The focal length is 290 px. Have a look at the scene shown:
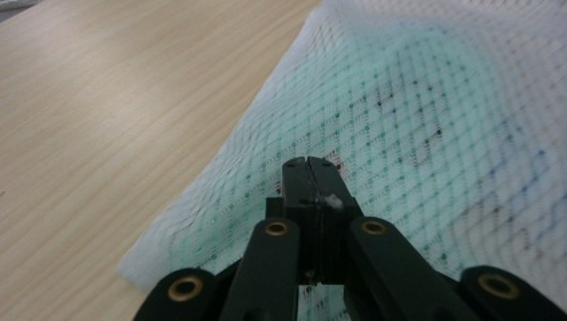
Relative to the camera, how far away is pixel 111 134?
0.182 metres

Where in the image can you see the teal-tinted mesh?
[468, 100]

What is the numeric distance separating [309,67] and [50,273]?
0.588 feet

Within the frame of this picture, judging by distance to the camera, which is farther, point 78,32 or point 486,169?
point 78,32

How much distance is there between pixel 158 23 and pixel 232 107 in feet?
0.392

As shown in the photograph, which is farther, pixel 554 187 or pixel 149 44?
pixel 149 44

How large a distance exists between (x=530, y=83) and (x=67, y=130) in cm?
28.2

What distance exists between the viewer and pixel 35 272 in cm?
14.2

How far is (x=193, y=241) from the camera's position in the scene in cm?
12.0

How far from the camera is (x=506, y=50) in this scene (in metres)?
0.177

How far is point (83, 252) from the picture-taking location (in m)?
0.144

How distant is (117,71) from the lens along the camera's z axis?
212 millimetres

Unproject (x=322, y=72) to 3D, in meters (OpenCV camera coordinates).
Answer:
(0.024, -0.054, 0.179)

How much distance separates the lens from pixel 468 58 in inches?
6.92

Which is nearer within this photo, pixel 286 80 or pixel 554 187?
pixel 554 187

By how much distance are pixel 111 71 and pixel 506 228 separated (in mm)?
260

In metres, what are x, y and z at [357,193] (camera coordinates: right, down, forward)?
(0.033, 0.014, 0.129)

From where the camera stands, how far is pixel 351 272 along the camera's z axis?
0.245ft
